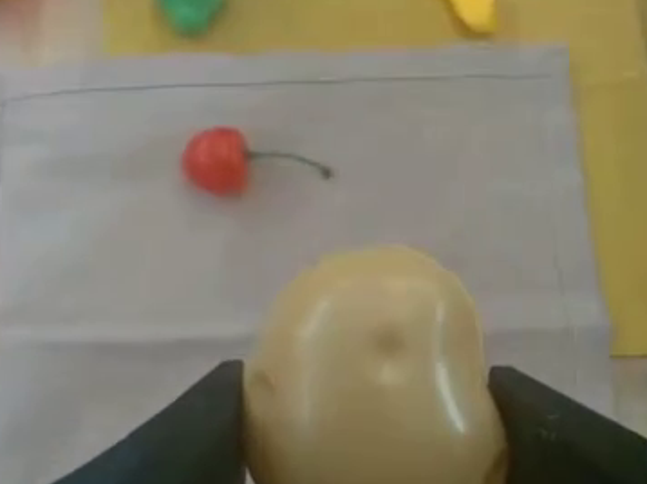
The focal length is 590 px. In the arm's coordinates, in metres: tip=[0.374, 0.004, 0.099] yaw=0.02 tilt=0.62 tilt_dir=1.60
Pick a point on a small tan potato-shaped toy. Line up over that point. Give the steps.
Small tan potato-shaped toy: at (375, 430)
Where the gripper would land: (374, 401)
Gap right in the image ~ -0.002 m
Gap up in the image ~ -0.006 m
Image right, in the arm's axes = (cos(yaw), sin(yaw)) = (cos(0.02), sin(0.02)) = (1.000, 0.020)
Image up, in the arm's axes = (-sin(yaw), cos(yaw)) = (-0.020, 1.000)
Move = gap right * image right + gap up * image up = -0.002 * (1.000, 0.020) + (-0.006) * (-0.020, 1.000) = (-0.002, -0.006) m
Goal = tip + move = (0.374, 0.004) + (-0.002, -0.006) = (0.372, -0.002) m
Distance to move = sqrt((-0.002)**2 + (-0.006)**2) = 0.006 m
Lined up before moving (within 0.02 m)? 0.006 < 0.02, so yes
